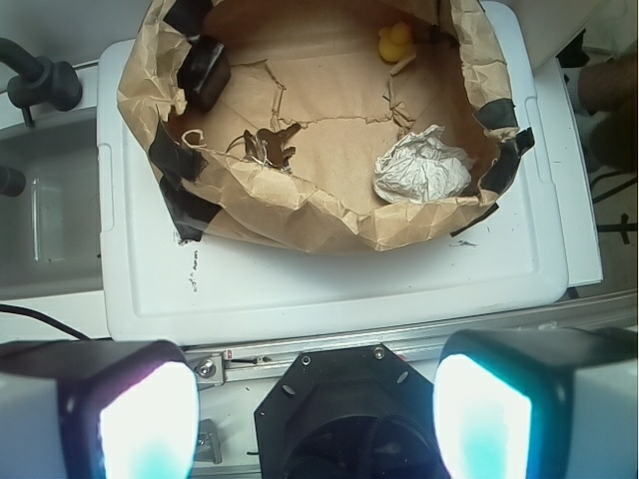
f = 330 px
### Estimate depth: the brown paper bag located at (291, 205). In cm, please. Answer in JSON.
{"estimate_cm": 18.3}

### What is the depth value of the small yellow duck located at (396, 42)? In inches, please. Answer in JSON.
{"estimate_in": 11.2}

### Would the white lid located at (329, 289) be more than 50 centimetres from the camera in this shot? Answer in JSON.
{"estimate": false}

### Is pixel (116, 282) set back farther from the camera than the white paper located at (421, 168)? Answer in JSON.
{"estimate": true}

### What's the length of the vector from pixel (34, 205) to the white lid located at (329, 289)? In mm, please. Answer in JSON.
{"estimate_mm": 305}

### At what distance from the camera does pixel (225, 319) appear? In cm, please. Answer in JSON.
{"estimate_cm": 29.0}

